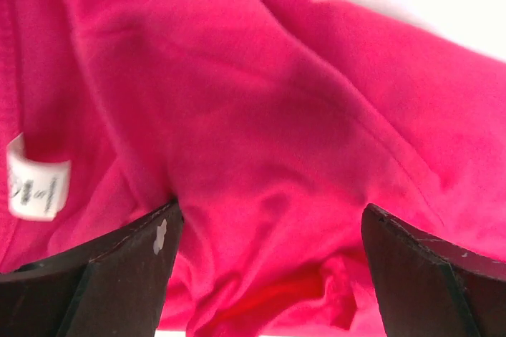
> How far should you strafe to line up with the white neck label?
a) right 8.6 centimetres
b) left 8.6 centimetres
b
